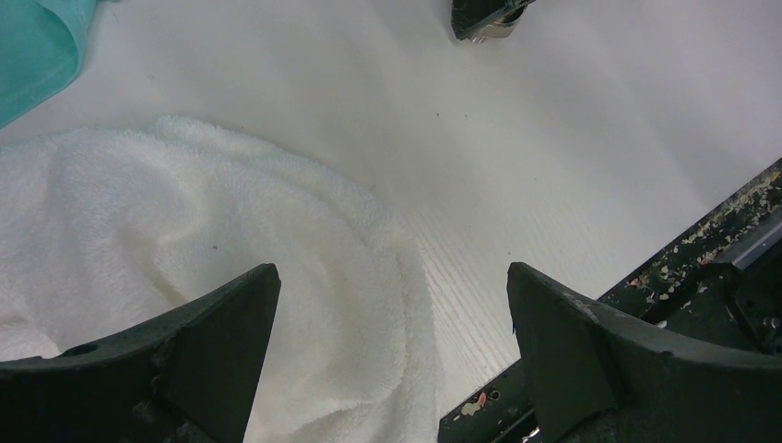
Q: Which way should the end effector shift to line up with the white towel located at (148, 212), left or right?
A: left
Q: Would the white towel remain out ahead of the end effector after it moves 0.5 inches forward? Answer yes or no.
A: yes
